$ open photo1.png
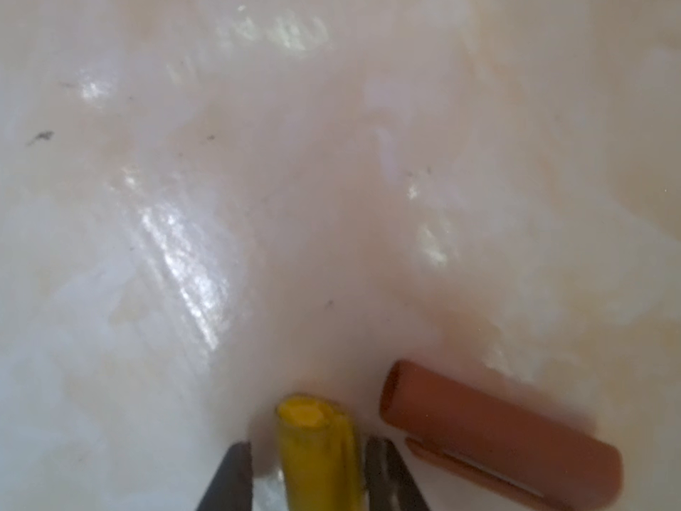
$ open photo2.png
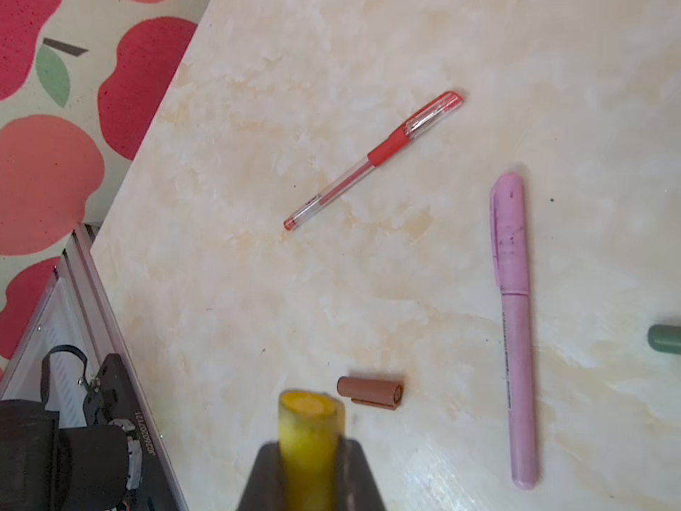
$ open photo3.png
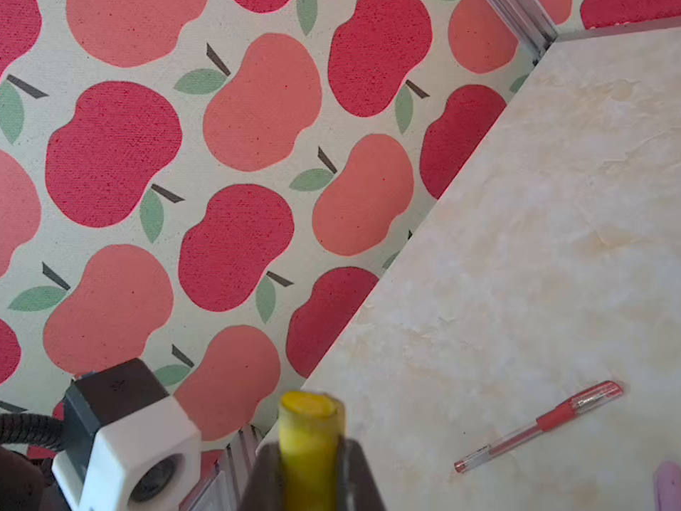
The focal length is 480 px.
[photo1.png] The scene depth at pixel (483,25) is 79 millimeters.
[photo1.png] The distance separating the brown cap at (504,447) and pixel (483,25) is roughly 69 millimeters.
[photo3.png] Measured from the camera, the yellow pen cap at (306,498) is 92 millimeters away.
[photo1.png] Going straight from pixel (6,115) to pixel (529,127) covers 96 millimeters.
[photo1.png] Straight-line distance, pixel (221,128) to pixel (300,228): 23 millimeters.
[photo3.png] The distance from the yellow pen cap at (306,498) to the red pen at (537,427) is 377 millimeters.
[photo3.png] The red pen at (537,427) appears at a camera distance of 420 millimeters.
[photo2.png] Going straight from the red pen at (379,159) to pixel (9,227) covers 507 millimeters.
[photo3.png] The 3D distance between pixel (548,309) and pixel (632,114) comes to 226 millimeters.
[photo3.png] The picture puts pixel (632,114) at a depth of 521 millimeters.
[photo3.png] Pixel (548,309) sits 474 millimeters from the camera.
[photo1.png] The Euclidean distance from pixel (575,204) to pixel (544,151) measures 11 millimeters.
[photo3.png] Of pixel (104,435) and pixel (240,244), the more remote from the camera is pixel (240,244).
